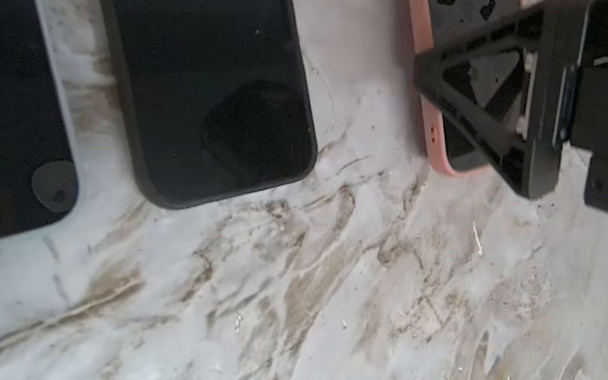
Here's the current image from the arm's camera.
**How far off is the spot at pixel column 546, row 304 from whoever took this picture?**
30.7 cm

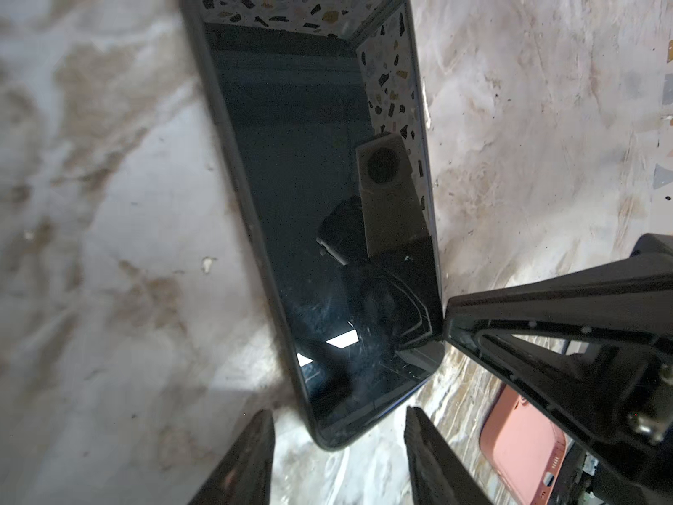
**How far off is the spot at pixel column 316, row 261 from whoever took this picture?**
10.1 cm

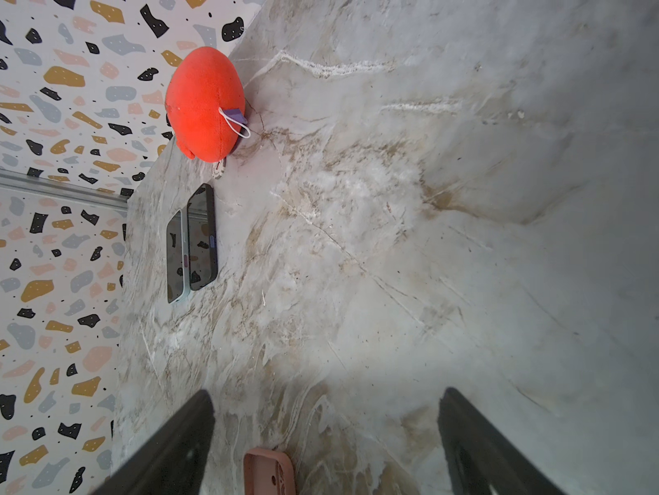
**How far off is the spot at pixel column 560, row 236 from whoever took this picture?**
15.1 cm

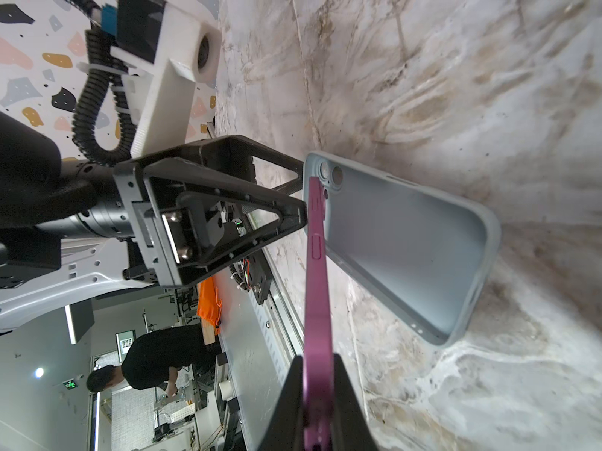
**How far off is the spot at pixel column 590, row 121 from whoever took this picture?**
7.6 cm

